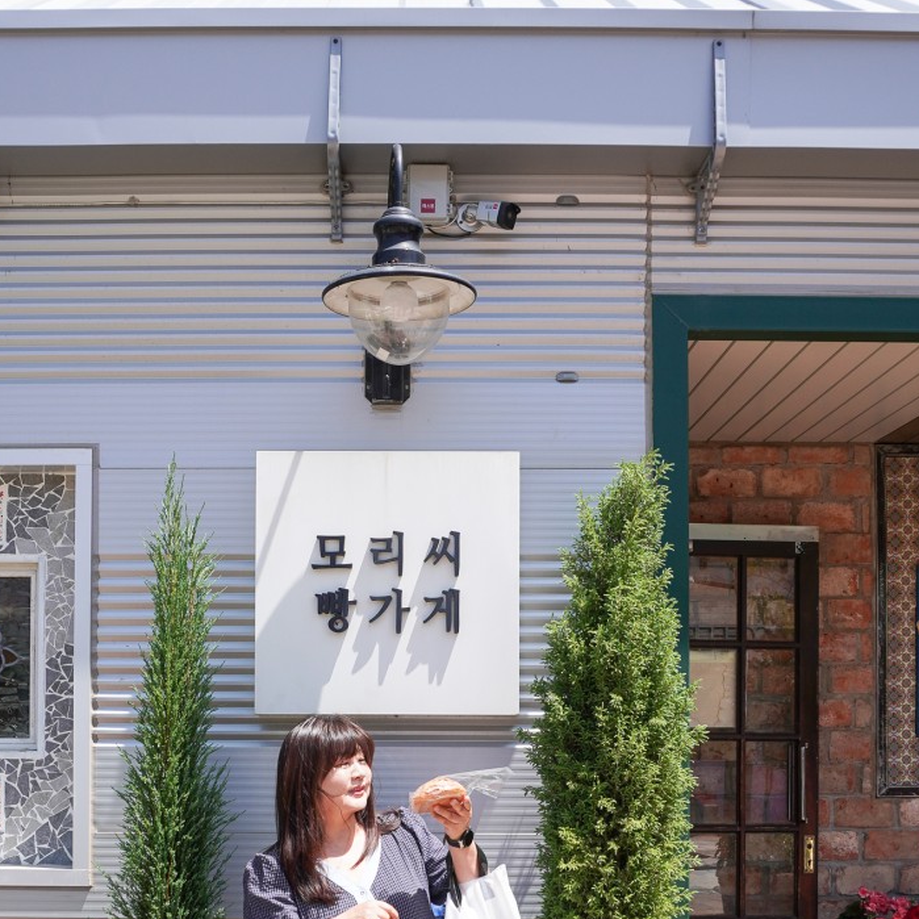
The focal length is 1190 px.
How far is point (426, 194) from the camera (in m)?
4.188
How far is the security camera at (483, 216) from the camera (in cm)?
419.1
